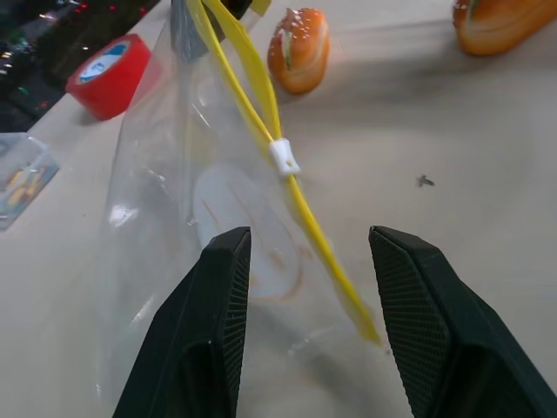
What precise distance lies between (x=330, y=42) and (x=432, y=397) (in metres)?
0.273

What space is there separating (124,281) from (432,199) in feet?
0.602

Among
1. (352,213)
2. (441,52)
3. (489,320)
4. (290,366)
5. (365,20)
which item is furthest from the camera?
(365,20)

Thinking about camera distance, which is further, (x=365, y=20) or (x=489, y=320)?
(x=365, y=20)

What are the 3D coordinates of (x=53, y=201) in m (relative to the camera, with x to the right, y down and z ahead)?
(-0.227, -0.010, 0.346)

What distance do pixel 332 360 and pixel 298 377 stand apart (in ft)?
0.048

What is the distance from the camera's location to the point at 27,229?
0.336 metres

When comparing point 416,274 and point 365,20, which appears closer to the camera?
point 416,274

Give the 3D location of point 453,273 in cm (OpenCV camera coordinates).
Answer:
(3.6, 1.3, 7.0)

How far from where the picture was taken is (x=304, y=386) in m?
0.127

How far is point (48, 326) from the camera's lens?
0.225 meters

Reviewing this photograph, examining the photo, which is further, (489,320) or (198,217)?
(198,217)

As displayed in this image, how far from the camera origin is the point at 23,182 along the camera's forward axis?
37.1 centimetres

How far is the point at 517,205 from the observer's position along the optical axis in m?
0.132

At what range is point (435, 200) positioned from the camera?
0.492ft

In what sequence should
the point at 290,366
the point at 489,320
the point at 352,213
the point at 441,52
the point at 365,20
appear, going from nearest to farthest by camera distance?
1. the point at 489,320
2. the point at 290,366
3. the point at 352,213
4. the point at 441,52
5. the point at 365,20

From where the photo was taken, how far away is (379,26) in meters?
0.256

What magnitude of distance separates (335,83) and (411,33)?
2.38 inches

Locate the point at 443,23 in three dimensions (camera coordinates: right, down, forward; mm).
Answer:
(109, -123, 223)

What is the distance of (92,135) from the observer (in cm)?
40.6

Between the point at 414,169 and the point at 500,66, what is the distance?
0.079m

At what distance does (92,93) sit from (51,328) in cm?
28.0

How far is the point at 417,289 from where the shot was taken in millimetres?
70
